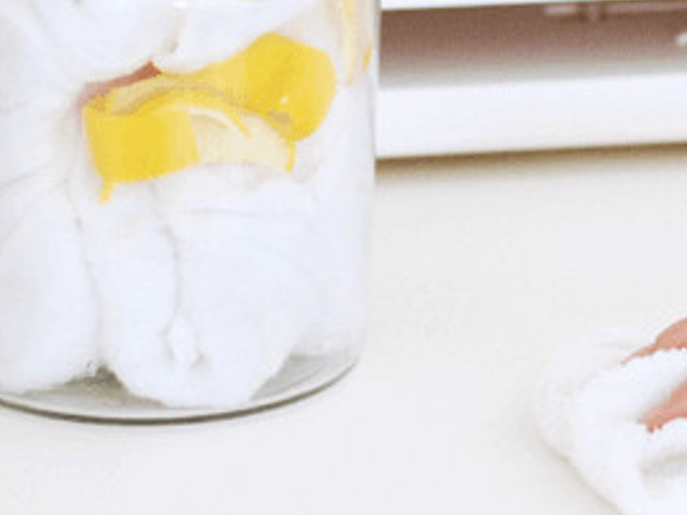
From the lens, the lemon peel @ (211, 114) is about 137 centimeters away.
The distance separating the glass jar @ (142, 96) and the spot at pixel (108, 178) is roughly 3 centimeters.
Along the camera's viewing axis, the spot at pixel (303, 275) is 141 centimeters out.
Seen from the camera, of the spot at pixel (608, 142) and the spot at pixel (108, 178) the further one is the spot at pixel (608, 142).
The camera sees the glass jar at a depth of 137 centimeters.
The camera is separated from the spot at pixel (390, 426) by 141 centimeters.
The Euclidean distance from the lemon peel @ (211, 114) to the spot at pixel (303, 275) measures 8 centimeters.
